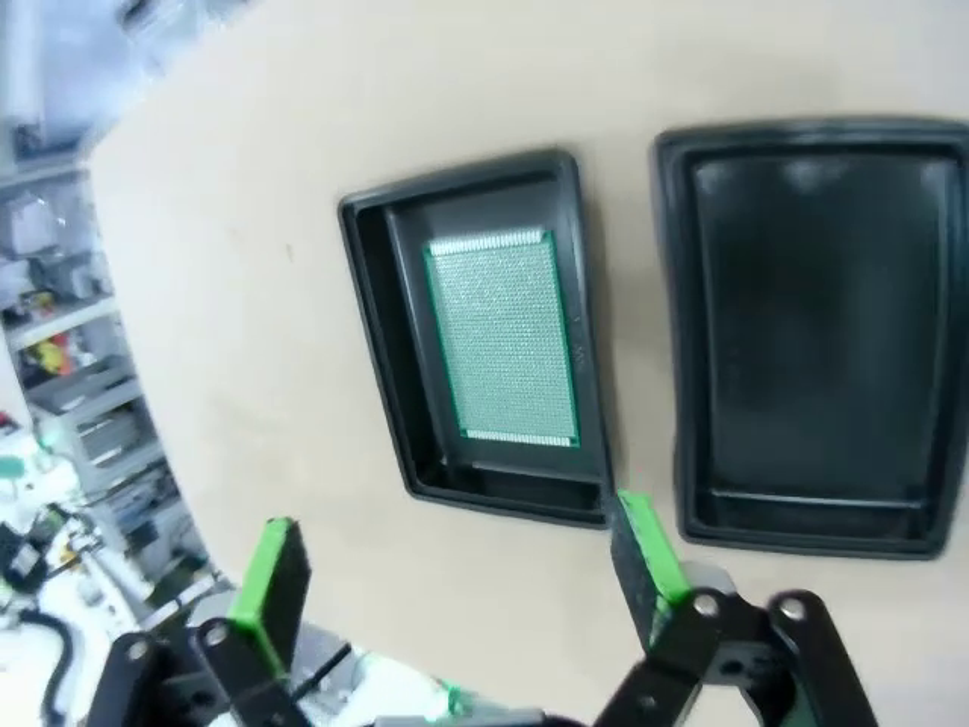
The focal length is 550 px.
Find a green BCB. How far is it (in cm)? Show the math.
Location: (503, 341)
Opposite edges: (488, 233), (514, 443)
Size in pixels = √((514 - 488)² + (443 - 233)²) = 212 px
True size ≈ 12.2 cm
Depth = focal length · true size / size in pixels = 550 · 12.2 / 212 = 31.7 cm
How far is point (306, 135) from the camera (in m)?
0.32
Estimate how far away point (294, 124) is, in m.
0.32
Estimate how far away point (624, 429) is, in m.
0.28
